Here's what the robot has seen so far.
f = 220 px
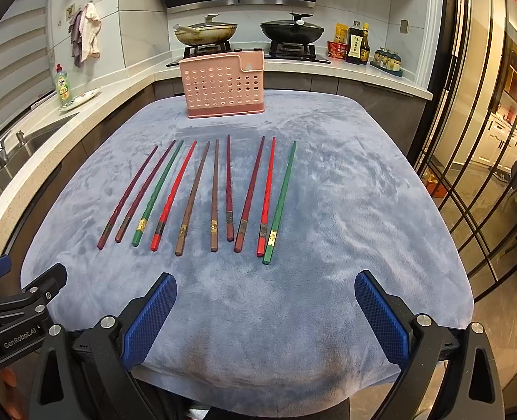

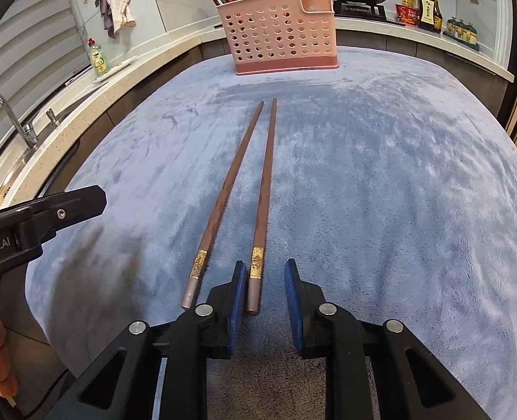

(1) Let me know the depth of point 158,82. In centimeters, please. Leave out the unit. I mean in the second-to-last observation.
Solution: 77.5
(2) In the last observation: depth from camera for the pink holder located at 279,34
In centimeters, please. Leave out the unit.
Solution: 26.8
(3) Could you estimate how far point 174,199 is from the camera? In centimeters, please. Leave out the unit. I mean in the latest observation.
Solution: 18.1
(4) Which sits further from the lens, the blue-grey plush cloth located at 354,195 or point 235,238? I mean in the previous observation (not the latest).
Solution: blue-grey plush cloth located at 354,195
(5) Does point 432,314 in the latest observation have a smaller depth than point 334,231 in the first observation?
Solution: Yes
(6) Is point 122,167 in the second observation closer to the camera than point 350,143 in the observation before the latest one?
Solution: Yes
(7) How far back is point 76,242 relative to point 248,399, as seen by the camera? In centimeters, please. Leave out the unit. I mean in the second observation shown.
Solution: 9.8
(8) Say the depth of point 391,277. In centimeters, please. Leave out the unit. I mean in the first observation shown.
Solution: 19.7
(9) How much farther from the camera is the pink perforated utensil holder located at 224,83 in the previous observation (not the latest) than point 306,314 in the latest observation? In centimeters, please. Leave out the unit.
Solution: 34.6
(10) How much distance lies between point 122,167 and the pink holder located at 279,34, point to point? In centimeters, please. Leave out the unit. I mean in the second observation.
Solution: 30.4
